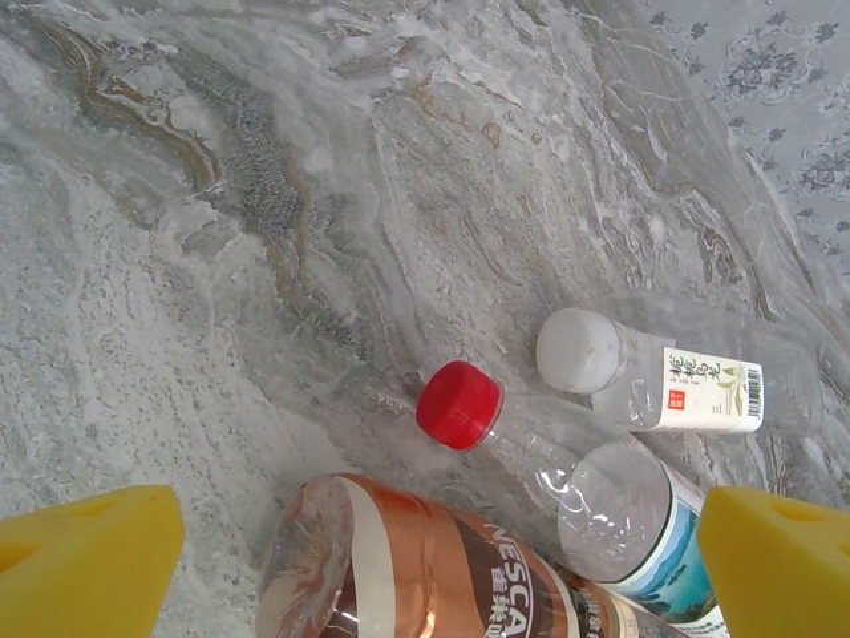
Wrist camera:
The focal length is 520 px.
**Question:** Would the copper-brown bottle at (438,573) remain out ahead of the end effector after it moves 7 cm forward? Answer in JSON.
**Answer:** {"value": false}

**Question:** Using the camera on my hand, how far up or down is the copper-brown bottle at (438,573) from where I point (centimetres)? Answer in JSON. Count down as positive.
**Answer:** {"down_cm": 6.3}

